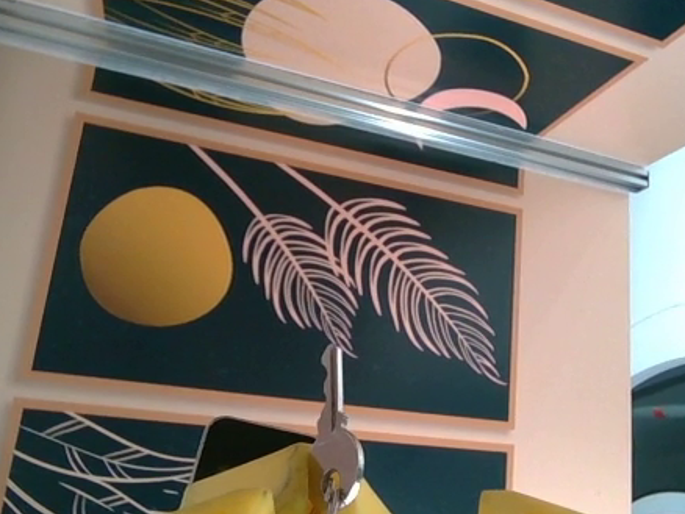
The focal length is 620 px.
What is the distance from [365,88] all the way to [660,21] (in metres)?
0.372

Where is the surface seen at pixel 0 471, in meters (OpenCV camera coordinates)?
(-0.365, 0.229, 0.659)

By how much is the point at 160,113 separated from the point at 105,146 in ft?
0.268

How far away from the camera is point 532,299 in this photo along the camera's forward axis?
0.896 m

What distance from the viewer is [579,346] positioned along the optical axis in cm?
90.0

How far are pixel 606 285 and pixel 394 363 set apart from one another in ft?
1.228

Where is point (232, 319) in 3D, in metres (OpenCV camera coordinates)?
(-0.137, 0.079, 0.774)

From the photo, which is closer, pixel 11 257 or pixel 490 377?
pixel 11 257

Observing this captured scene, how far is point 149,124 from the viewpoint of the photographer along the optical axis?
2.647 ft

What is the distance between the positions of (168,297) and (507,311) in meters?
0.465

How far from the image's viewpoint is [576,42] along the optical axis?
2.365ft

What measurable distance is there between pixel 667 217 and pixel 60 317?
1293 mm

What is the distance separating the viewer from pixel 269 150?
0.844 meters

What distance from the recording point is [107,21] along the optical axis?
2.567 ft

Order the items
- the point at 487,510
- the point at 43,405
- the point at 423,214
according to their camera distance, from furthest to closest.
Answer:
the point at 423,214 > the point at 43,405 > the point at 487,510

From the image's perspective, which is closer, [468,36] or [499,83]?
[468,36]

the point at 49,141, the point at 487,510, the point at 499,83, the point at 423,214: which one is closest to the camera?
the point at 487,510

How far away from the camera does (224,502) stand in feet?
0.278

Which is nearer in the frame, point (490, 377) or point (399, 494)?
point (399, 494)

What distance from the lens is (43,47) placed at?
78.0 cm

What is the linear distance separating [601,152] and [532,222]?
0.169 meters

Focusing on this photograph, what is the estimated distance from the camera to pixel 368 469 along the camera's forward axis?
0.771 meters

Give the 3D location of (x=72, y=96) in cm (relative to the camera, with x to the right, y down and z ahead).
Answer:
(-33.2, -19.8, 78.6)
